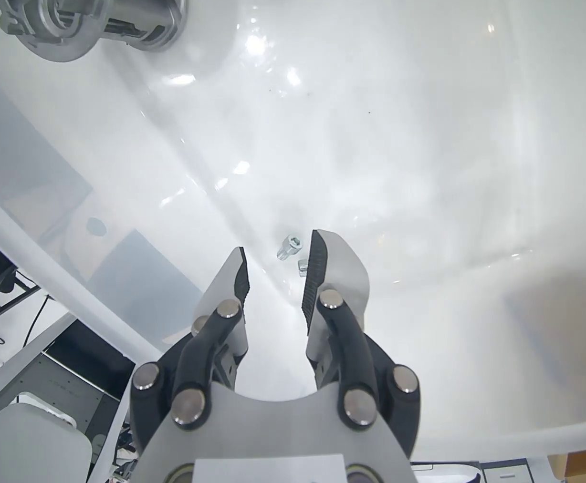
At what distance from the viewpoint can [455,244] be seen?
138 mm

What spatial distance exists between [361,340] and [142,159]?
16.0cm

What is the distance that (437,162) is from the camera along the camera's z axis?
11.5cm

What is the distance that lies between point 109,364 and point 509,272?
2.373 ft

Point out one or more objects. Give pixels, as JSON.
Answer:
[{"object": "clear plastic bin", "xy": [416, 129]}]

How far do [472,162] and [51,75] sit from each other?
24.2cm

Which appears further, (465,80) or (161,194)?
(161,194)

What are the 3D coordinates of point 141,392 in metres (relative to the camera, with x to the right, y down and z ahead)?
(-0.042, 0.042, 0.062)

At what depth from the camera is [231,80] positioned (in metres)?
0.110

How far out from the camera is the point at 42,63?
11.3cm

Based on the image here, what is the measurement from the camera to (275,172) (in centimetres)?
13.3

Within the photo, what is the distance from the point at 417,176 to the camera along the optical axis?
121 millimetres

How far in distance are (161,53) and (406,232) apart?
0.165 metres

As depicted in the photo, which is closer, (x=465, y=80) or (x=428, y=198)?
(x=465, y=80)

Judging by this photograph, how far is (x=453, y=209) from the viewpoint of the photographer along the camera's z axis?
127 mm

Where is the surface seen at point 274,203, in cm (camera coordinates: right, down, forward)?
(-1.2, -2.4, 14.4)

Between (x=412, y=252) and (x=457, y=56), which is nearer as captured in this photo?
(x=457, y=56)

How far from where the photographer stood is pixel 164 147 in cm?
13.5
